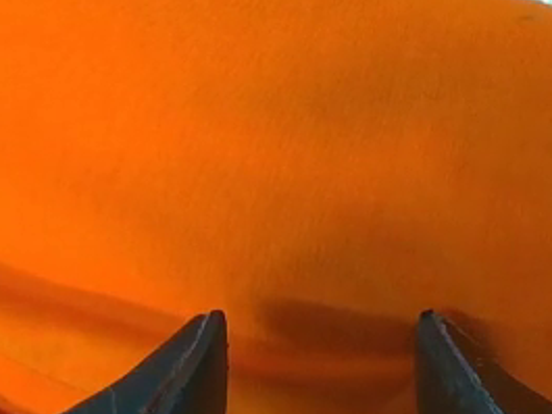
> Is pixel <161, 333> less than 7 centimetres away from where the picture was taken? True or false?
False.
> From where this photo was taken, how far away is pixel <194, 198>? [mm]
I'd say 160 millimetres.
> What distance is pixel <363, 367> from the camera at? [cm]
Somewhere near 15.6 centimetres.
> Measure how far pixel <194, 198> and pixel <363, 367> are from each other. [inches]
It's about 1.8 inches.
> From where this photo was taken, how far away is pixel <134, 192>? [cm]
The depth is 16.4 centimetres.
